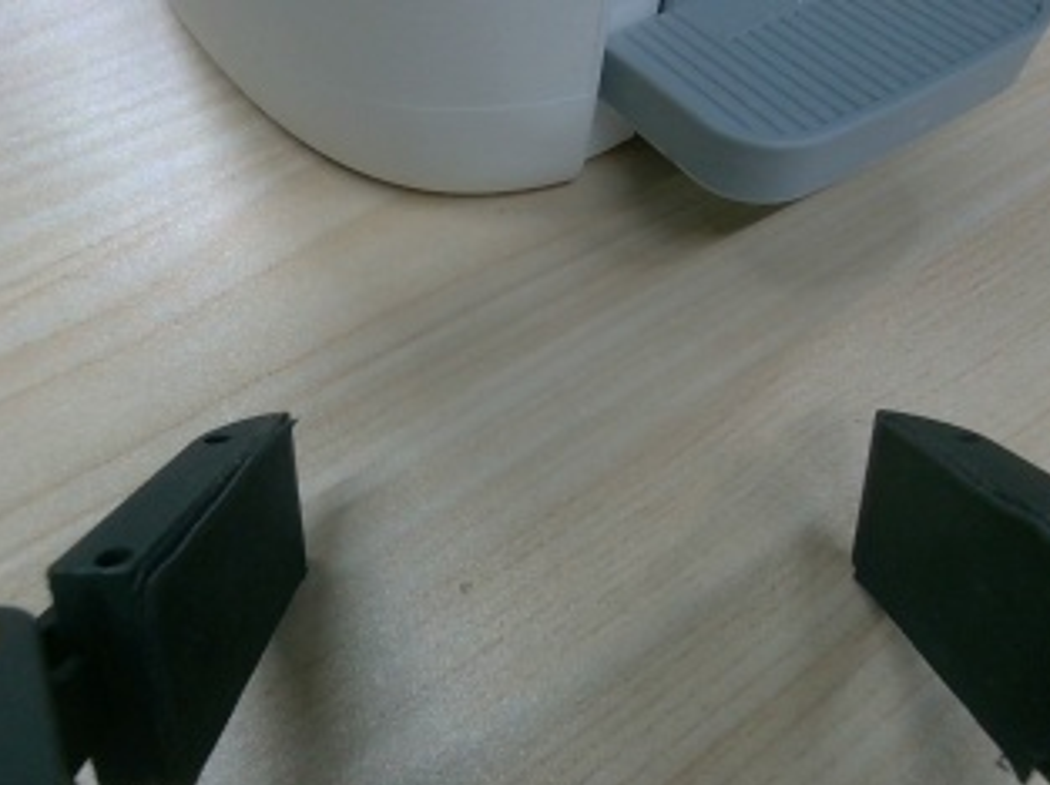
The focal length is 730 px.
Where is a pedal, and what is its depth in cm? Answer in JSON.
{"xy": [820, 78], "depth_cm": 11.0}
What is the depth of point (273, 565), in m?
0.082
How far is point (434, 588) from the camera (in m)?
0.104
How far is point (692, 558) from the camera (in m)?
0.107
